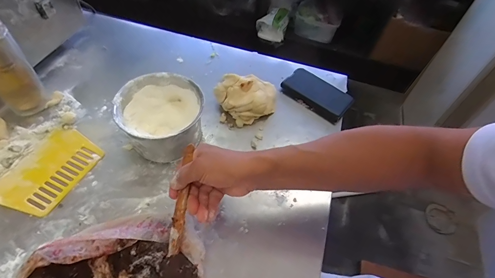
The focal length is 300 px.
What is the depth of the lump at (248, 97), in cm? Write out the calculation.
Edge pixels: (213, 92), (276, 92)
Real size ≈ 13.4 cm
Apparent size = 276 - 213 = 63 px
Distance = focal length * real size / apparent size = 300 * 13.4 / 63 = 63.8 cm
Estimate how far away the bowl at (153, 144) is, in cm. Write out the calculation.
Edge pixels: (112, 102), (204, 101)
Real size ≈ 17.3 cm
Apparent size = sqrt((204 - 112)^2 + (102 - 101)^2) = 92 px
Distance = focal length * real size / apparent size = 300 * 17.3 / 92 = 56.4 cm
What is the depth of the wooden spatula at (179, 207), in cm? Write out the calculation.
Edge pixels: (191, 144), (173, 255)
Real size ≈ 16.9 cm
Apparent size = sqrt((191 - 173)^2 + (255 - 144)^2) = 112 px
Distance = focal length * real size / apparent size = 300 * 16.9 / 112 = 45.3 cm
